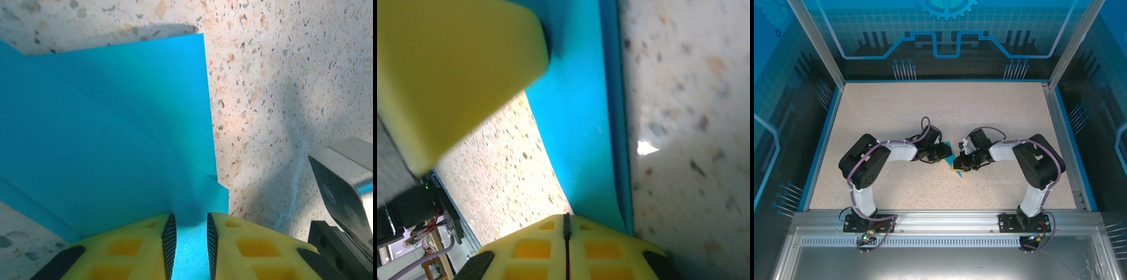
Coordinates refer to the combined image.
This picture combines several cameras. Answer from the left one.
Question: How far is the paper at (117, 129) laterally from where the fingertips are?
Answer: Left 0.022 m

